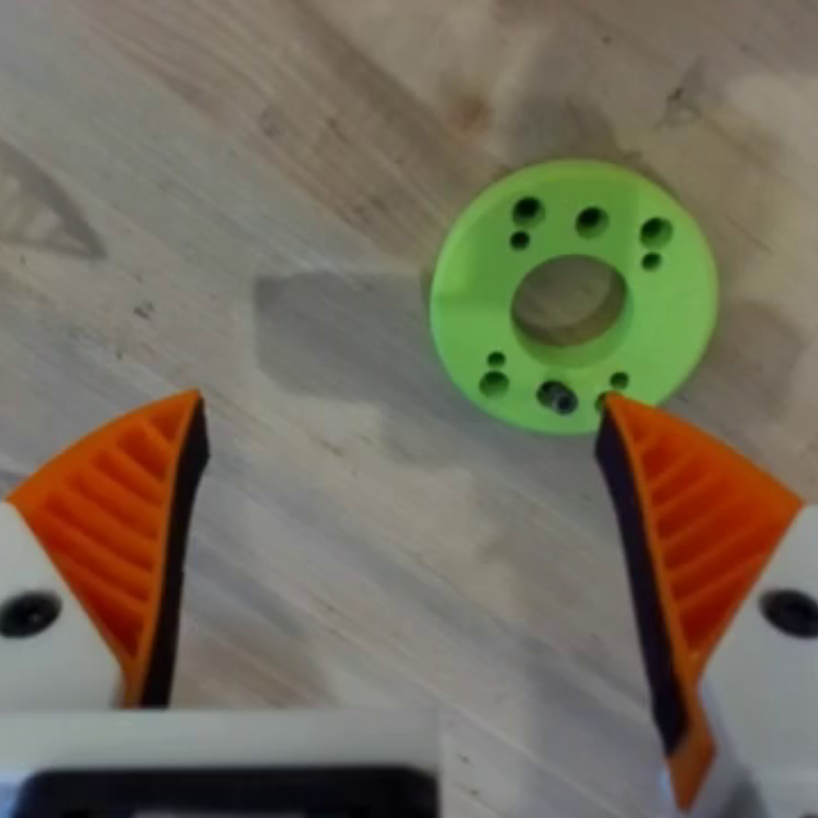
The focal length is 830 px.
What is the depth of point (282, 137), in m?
0.27
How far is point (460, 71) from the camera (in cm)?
25.8
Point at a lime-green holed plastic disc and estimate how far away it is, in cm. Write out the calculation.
Position in the image: (569, 207)
Edge pixels: (430, 297), (716, 297)
Span in the image = 716 - 430 = 286 px
Physical span ≈ 9.1 cm
Depth = focal length × physical span / span in the image = 830 × 9.1 / 286 = 26.4 cm
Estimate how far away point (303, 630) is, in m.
0.36
